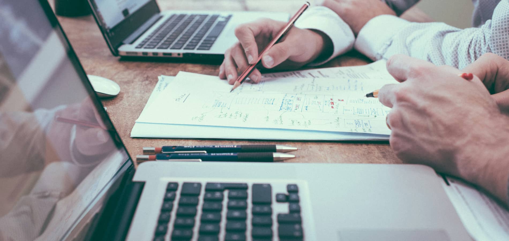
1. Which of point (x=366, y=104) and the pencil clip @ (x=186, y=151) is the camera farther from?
Point (x=366, y=104)
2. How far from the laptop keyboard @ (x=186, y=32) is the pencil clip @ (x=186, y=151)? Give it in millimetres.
289 mm
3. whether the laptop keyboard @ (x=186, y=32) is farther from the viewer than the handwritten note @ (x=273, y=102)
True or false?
True
